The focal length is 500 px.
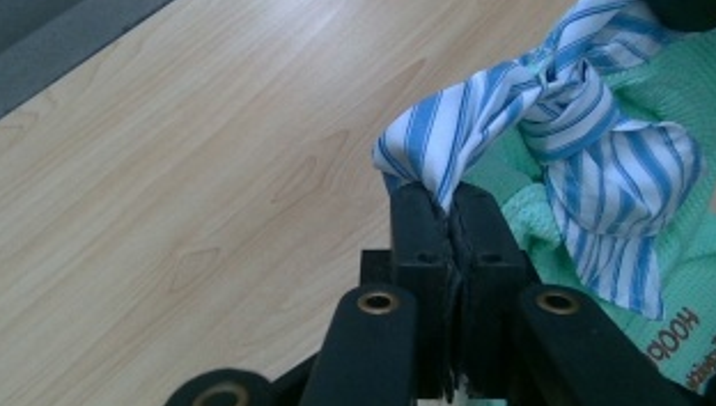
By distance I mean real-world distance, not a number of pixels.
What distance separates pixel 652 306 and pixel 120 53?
0.351 metres

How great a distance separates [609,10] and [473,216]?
66 mm

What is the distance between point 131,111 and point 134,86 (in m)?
0.022

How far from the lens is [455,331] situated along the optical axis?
82mm

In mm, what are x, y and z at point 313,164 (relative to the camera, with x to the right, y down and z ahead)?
(-25, -22, 286)

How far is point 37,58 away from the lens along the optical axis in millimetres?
1193

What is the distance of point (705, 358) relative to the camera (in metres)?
0.194

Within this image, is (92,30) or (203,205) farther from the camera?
(92,30)

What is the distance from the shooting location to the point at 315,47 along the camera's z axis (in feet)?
1.087

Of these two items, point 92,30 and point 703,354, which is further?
point 92,30

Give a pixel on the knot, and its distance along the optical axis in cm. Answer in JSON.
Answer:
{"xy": [570, 92], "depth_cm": 10.3}

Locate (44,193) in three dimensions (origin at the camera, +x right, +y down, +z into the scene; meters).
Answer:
(-0.182, -0.005, 0.300)

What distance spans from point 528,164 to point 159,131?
0.828ft

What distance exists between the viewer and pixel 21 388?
0.805 feet

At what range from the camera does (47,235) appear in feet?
0.939

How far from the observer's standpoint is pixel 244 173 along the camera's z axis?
28.9cm

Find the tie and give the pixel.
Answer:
(421, 154)

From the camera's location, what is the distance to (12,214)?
11.66 inches
